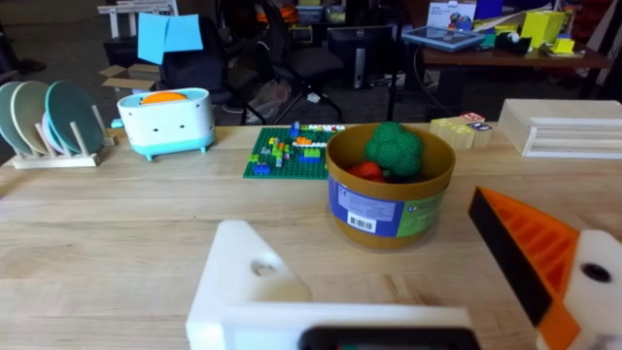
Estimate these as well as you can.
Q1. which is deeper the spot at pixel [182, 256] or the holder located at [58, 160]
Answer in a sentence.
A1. When the spot at pixel [182, 256] and the holder located at [58, 160] are compared by camera distance, the farther is the holder located at [58, 160].

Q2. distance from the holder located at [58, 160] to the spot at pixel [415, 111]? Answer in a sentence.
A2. A straight line from the holder located at [58, 160] to the spot at pixel [415, 111] would be 96 inches long.

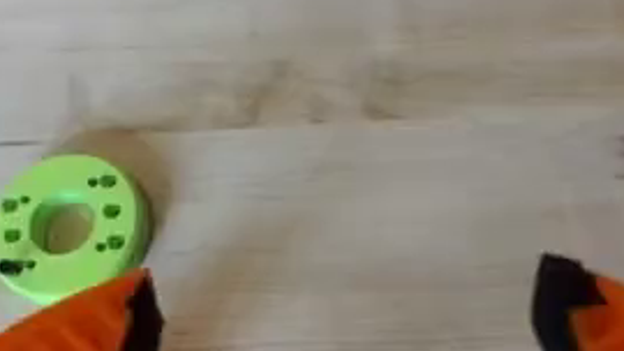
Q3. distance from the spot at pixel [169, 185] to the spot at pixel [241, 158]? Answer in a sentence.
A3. A straight line from the spot at pixel [169, 185] to the spot at pixel [241, 158] would be 2 inches long.

